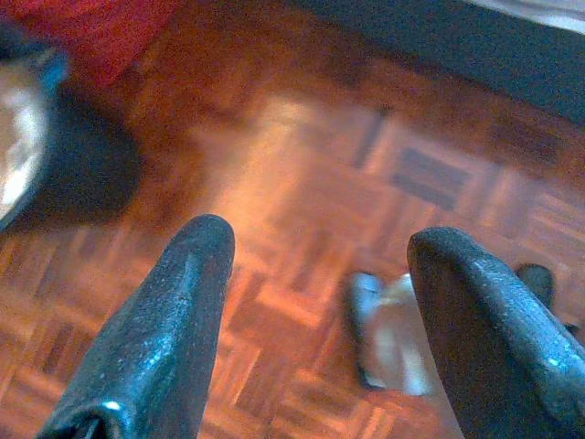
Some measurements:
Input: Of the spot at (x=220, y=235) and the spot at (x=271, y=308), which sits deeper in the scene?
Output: spot at (x=271, y=308)
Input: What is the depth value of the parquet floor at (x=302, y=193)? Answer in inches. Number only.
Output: 27.4
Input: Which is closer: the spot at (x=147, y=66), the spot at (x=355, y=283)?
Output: spot at (x=355, y=283)
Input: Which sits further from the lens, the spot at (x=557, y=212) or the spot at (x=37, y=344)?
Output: spot at (x=37, y=344)
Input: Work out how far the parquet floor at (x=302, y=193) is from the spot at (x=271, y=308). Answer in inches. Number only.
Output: 9.0
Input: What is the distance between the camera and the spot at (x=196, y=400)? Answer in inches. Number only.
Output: 2.7
